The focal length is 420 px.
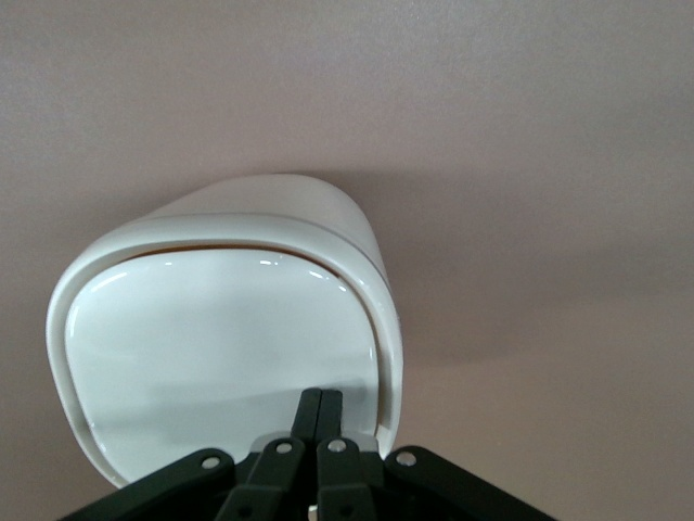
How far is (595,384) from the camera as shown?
1.034ft

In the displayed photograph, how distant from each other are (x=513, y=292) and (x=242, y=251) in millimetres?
214

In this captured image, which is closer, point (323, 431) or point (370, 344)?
point (323, 431)

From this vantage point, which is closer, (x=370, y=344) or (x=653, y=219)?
(x=370, y=344)

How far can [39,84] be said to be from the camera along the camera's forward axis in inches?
9.51

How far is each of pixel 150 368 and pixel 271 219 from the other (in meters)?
0.070

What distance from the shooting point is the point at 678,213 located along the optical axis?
0.878 feet

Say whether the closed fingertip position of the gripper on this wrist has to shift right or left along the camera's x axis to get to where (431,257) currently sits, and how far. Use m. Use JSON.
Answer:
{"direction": "right", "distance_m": 0.063}

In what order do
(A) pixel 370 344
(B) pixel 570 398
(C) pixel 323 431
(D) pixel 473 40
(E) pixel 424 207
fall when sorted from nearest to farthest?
(C) pixel 323 431 → (A) pixel 370 344 → (D) pixel 473 40 → (E) pixel 424 207 → (B) pixel 570 398

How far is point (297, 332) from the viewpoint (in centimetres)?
14.5

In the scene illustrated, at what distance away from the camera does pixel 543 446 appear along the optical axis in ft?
1.105

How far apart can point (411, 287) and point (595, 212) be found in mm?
128

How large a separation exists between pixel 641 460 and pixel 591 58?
31.7cm

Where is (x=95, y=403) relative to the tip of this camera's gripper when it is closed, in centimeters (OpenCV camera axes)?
(-8.7, 0.0, 0.1)

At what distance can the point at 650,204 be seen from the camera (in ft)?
0.872

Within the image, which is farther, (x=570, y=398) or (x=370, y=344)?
(x=570, y=398)

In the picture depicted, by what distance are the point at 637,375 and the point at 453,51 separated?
26.9 cm

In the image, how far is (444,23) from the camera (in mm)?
230

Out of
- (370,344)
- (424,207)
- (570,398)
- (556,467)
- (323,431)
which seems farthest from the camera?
(556,467)

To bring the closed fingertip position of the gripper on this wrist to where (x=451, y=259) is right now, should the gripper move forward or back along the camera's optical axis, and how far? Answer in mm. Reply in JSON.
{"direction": "forward", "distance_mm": 125}

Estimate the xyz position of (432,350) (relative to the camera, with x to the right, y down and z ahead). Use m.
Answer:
(0.058, 0.065, 0.304)

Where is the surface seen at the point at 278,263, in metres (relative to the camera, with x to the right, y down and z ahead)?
(-0.024, 0.001, 0.135)

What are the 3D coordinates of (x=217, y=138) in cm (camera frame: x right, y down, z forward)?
(-8.1, -7.5, 25.2)

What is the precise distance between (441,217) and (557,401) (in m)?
0.177

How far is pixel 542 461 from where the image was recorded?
343 millimetres

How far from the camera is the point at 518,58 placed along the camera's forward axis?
0.236m

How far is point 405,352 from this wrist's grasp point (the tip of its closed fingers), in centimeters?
15.9
